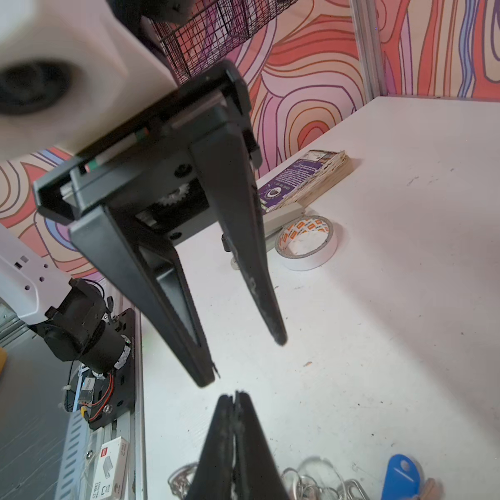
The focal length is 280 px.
Which thirds line could the small white box located at (111, 462) reach without crossing the centre of the frame: right or left? Answer: left
If the small white box located at (111, 462) had to be moved to sit on the centre marker, should it go right or left? Answer: right
